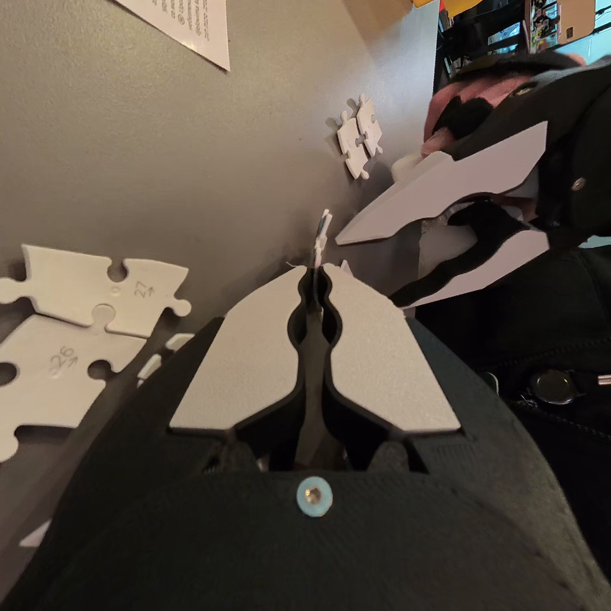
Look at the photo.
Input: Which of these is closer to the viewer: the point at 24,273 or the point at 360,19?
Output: The point at 24,273.
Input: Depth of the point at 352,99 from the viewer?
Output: 18.7 cm.
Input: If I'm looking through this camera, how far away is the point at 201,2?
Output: 10.7 cm.
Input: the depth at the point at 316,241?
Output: 13.1 cm.
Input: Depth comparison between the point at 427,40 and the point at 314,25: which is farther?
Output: The point at 427,40.
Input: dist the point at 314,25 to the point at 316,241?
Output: 13.1 cm.
